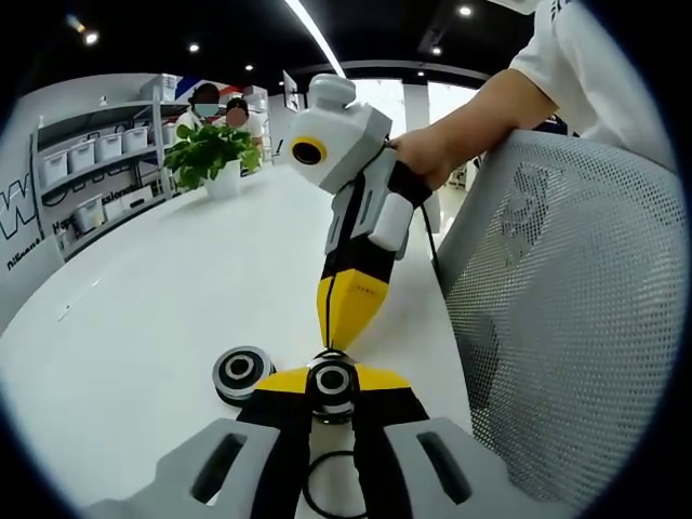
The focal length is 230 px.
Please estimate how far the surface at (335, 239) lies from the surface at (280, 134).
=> 573.3 cm
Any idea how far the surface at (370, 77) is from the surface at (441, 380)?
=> 603.4 cm
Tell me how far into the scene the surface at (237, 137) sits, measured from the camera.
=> 63.6 cm
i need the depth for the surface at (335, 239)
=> 17.1 cm
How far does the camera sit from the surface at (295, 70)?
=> 360.5 cm
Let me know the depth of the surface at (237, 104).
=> 111.4 cm
